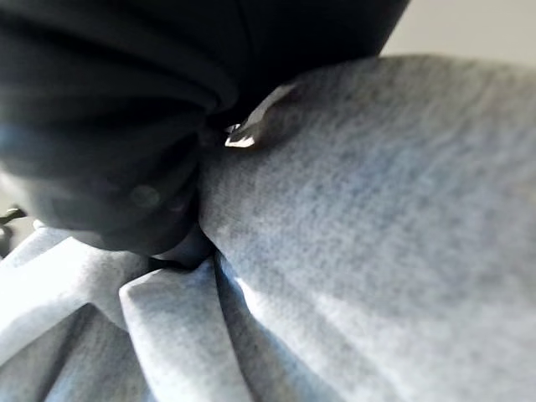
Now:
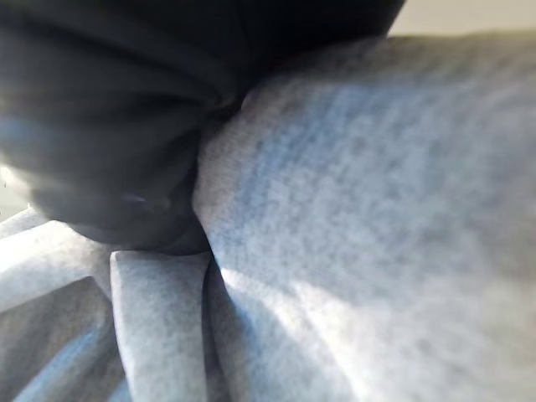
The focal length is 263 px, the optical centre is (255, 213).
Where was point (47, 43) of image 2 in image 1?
on the gripper
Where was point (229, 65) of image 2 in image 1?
on the gripper
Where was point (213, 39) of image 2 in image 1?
on the gripper
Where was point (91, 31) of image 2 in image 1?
on the gripper
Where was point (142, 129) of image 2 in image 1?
on the gripper
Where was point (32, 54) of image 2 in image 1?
on the gripper
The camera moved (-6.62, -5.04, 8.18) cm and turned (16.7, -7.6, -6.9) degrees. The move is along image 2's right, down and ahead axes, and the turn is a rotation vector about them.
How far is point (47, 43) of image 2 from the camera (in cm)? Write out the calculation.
Same point in image 1: it moves with the camera, so can't triangulate
Estimated depth ≈ 3.6 cm
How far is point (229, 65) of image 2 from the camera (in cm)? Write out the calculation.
Same point in image 1: it moves with the camera, so can't triangulate
Estimated depth ≈ 5.5 cm
